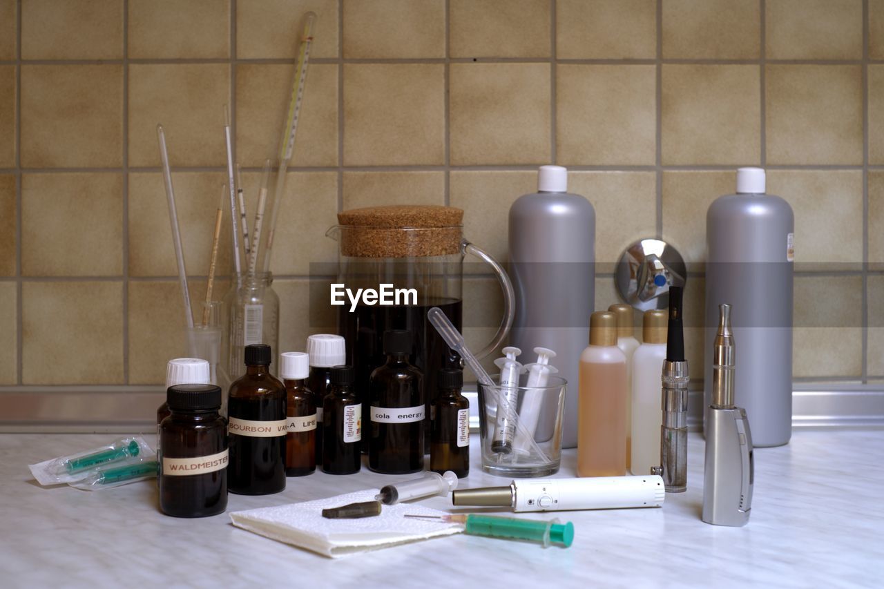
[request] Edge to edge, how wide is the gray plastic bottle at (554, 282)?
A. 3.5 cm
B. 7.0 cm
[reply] B
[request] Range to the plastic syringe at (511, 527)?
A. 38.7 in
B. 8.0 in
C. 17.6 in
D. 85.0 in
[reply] A
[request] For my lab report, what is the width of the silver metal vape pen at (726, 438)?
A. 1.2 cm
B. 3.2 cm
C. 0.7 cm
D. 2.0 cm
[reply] B
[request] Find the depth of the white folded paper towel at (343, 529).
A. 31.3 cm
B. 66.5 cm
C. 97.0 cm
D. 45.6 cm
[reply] C
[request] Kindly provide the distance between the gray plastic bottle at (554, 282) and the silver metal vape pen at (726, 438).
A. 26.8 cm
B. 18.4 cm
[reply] A
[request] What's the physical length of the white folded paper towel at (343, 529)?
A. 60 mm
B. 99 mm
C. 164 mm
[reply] C
